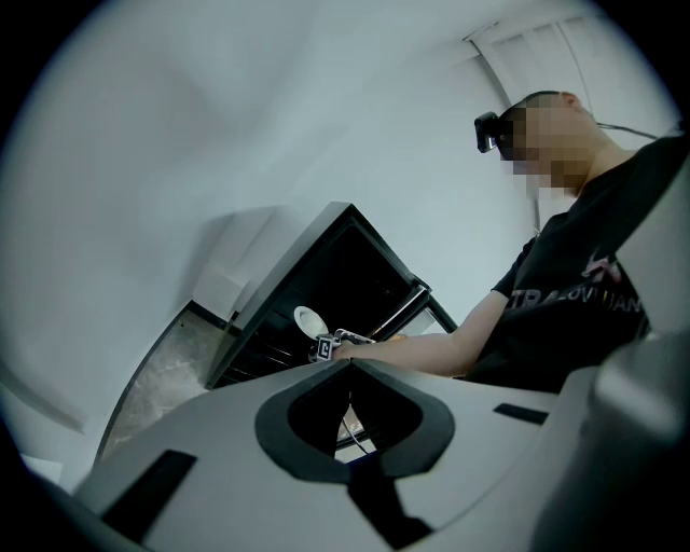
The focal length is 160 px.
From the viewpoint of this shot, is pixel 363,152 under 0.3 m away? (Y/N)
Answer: N
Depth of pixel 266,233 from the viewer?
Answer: Around 0.705 m
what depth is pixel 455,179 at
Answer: Around 0.843 m
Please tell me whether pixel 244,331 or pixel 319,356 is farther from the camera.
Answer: Pixel 244,331
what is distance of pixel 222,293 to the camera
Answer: Around 0.649 m
